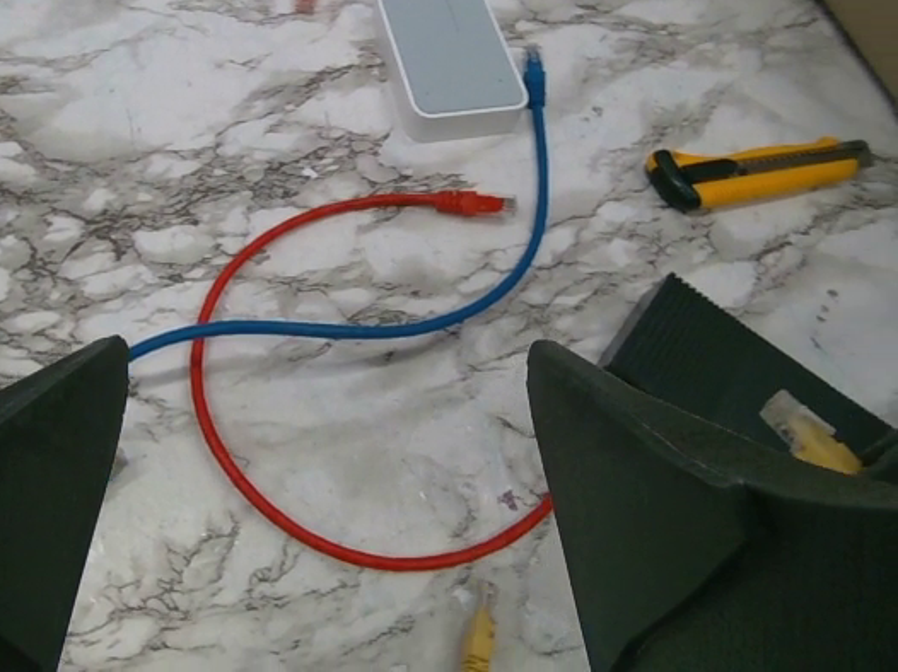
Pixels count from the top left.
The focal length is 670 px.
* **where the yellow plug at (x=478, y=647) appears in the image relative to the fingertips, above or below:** below
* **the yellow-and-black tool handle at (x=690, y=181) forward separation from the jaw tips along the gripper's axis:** 20 cm
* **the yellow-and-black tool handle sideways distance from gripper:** 19 cm to the right
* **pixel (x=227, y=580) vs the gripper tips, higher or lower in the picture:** lower
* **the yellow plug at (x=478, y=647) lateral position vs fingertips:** 6 cm to the right
